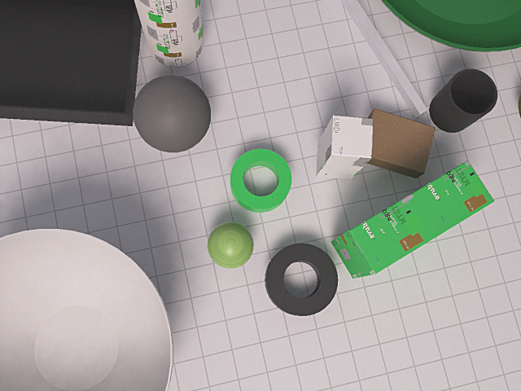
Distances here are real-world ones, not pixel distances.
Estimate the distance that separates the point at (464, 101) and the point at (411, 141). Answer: approx. 79 mm
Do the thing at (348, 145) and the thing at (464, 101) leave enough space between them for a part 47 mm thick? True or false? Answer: true
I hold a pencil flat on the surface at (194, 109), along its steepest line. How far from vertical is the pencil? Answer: approx. 51°
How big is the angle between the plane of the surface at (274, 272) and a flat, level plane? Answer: approx. 0°
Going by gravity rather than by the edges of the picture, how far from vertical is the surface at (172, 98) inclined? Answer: approx. 82°
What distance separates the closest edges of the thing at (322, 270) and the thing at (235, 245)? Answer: approx. 17 mm
